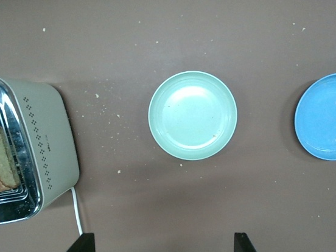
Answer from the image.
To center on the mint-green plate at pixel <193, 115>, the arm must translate right.
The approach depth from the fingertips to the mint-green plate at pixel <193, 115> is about 389mm.
